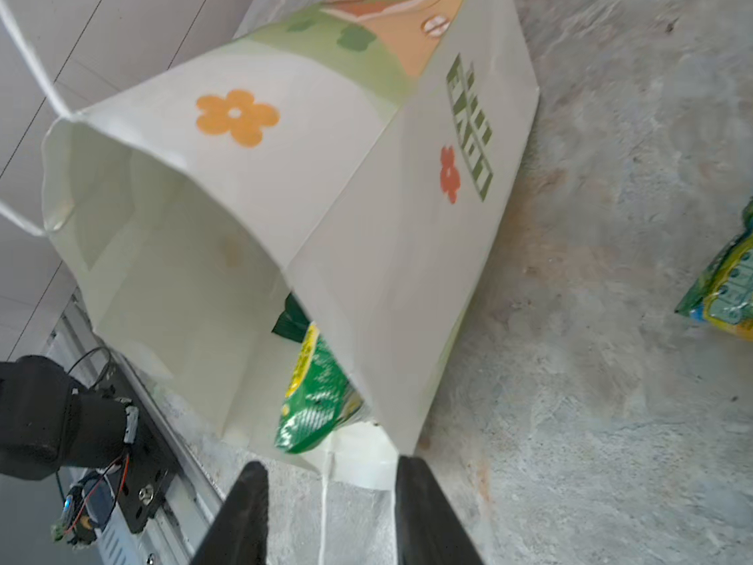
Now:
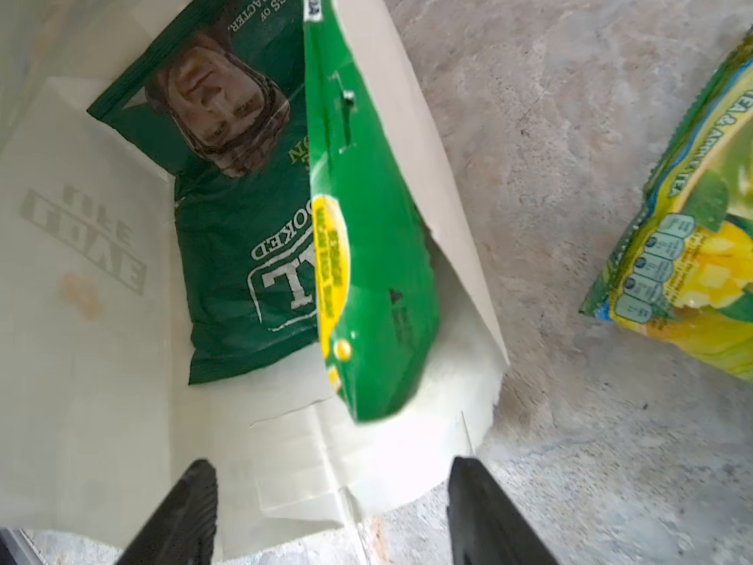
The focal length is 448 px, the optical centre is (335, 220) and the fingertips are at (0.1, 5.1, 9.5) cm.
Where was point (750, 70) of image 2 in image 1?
out of view
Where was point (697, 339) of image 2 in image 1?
out of view
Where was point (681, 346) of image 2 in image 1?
out of view
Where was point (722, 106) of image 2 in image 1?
out of view
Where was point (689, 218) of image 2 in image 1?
out of view
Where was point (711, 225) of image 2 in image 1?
out of view
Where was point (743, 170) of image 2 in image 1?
out of view
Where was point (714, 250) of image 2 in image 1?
out of view
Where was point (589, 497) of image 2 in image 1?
[675, 468]
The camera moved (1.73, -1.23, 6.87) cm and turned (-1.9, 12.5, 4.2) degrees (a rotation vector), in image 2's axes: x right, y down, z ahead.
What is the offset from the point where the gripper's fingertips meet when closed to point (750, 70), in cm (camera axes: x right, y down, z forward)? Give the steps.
Match in image 1: out of view, so can't triangulate
Estimated depth ~ 17.9 cm
Right of the camera ~ 16.6 cm
Down from the camera ~ -5.6 cm
Offset = (right, down, depth) - fingertips = (16.6, -5.6, 17.9) - (0.1, 5.1, 9.5) = (16.5, -10.7, 8.4) cm
Between the fingers? no
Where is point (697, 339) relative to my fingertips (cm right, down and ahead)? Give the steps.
Match in image 1: out of view, so can't triangulate
Estimated depth ~ 16.3 cm
Right of the camera ~ 13.2 cm
Down from the camera ~ 4.0 cm
Offset = (right, down, depth) - fingertips = (13.2, 4.0, 16.3) - (0.1, 5.1, 9.5) = (13.1, -1.1, 6.8) cm
Between the fingers? no
